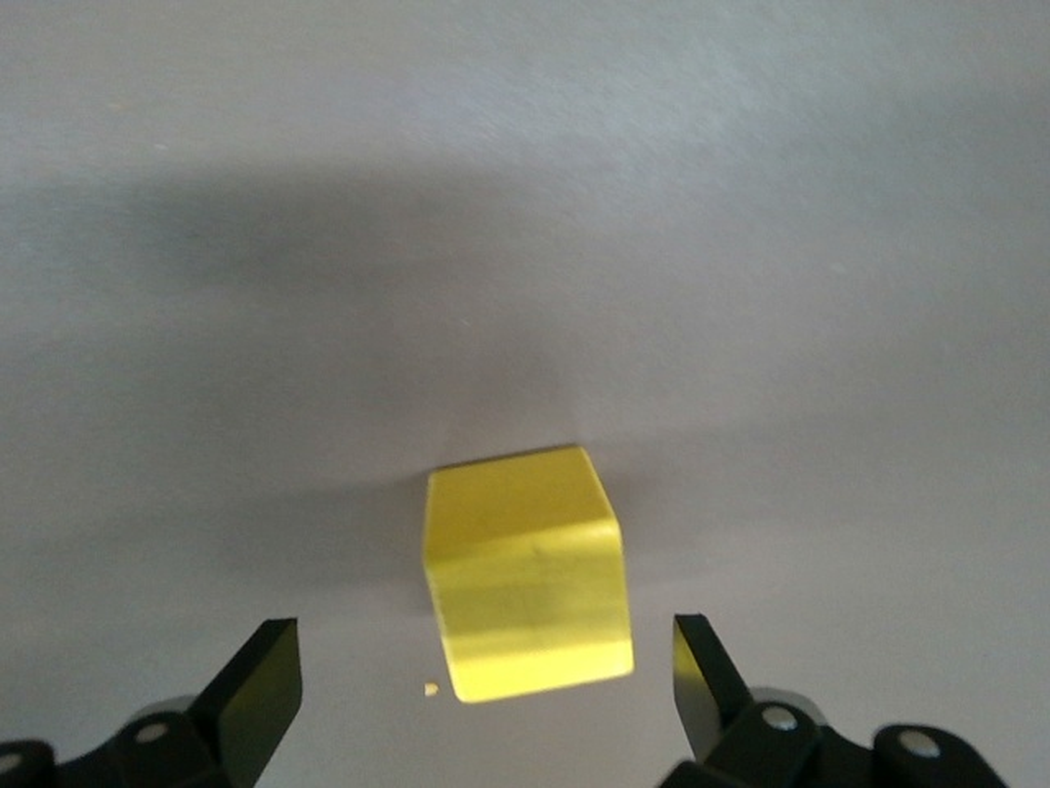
The estimated width of the yellow block at pixel 522,549 is forty-eight millimetres.
